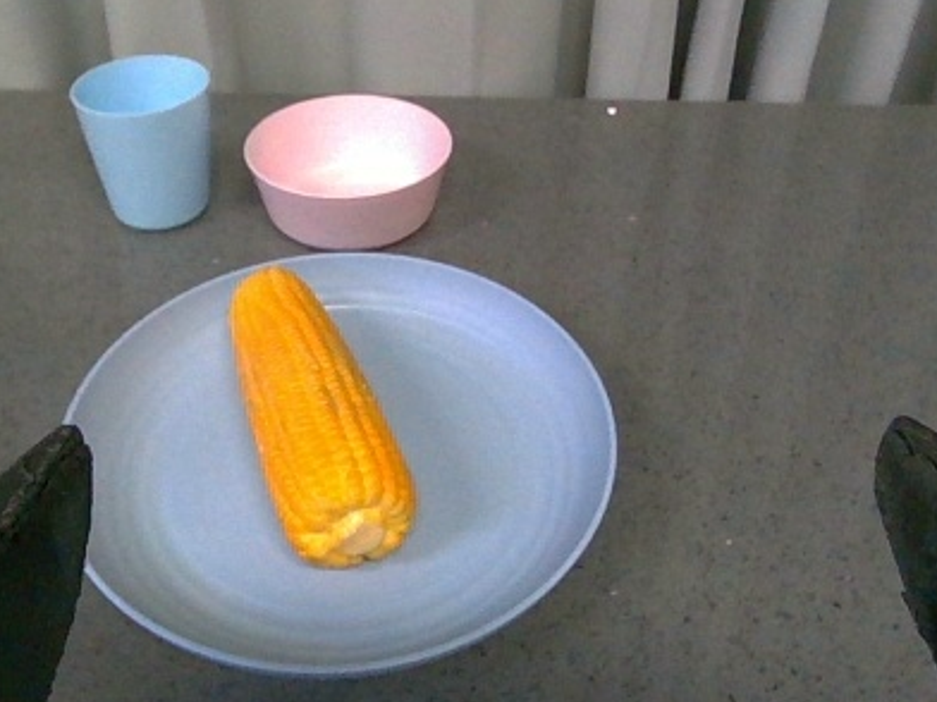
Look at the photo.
Measured left/right from the fingertips, the corn sits 40 millimetres to the left.
Ignoring sideways offset, the corn is ahead of the fingertips along the gripper's pointing direction by 207 millimetres.
